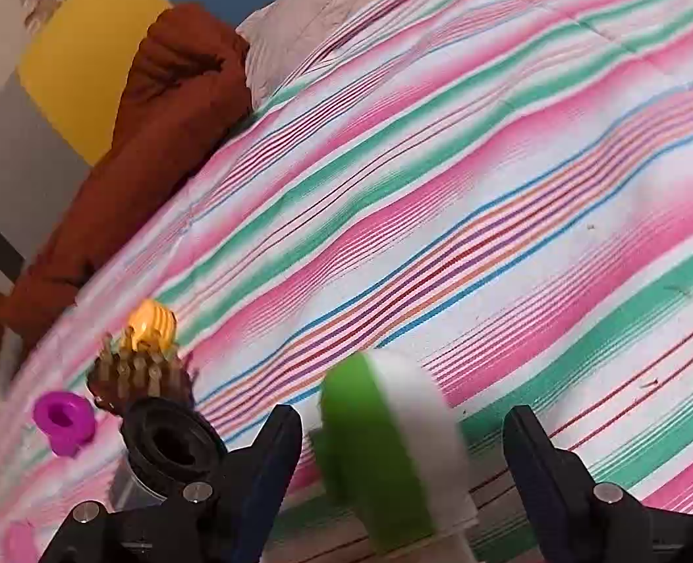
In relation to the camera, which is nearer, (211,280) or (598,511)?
(598,511)

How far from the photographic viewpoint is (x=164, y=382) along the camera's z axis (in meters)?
0.197

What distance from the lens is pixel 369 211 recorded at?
216mm

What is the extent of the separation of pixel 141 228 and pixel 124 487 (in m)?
0.273

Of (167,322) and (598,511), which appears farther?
(167,322)

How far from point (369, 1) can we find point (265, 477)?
452 mm

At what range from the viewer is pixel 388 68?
0.280 m

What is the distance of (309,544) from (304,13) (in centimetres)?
55.2

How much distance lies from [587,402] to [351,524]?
3.99 inches

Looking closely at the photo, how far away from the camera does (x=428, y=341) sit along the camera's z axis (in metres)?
0.162

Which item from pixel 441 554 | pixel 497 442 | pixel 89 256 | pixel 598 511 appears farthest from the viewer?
pixel 89 256

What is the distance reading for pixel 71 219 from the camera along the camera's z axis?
1.346 ft

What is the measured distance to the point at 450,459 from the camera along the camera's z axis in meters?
0.097

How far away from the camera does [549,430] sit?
118 millimetres

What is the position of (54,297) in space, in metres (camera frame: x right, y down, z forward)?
(-0.382, 0.015, 0.425)

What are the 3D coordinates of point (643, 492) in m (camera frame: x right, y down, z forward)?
(0.093, 0.068, 0.090)

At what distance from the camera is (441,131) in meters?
0.219

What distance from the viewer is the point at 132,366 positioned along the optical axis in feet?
0.641

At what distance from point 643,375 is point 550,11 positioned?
272 millimetres

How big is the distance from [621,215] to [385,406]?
12.7 cm

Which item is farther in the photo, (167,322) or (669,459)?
(167,322)

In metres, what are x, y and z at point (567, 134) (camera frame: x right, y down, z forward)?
(0.109, -0.077, 0.173)

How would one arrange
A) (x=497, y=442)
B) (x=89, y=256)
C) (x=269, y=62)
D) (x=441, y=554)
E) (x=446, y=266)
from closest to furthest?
(x=441, y=554), (x=497, y=442), (x=446, y=266), (x=89, y=256), (x=269, y=62)
